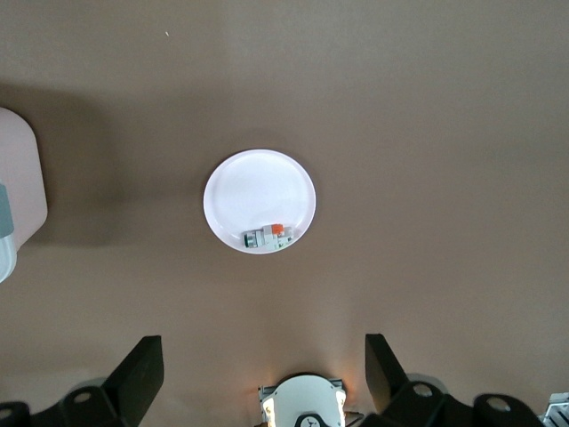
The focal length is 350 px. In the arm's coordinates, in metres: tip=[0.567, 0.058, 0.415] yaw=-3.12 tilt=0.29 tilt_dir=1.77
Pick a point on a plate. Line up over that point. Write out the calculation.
Plate: at (260, 189)
Where the gripper would land: (262, 150)
Offset right in the image ≈ -0.006 m
Offset up in the image ≈ -0.067 m
Image right, in the arm's axes = (cos(yaw), sin(yaw)) = (cos(-3.12), sin(-3.12)) = (-1.000, -0.022)
Image up, in the arm's axes = (-sin(yaw), cos(yaw)) = (0.022, -1.000)
Move = offset right · image right + offset up · image up = -0.006 · (-1.000, -0.022) + (-0.067) · (0.022, -1.000) = (0.005, 0.067) m
Goal = tip + move = (0.567, 0.058) + (0.005, 0.067) = (0.572, 0.125) m
Length of the move = √(0.005² + 0.067²) = 0.067 m
Lined up before moving (within 0.02 m)? 0.067 ≥ 0.02, so no
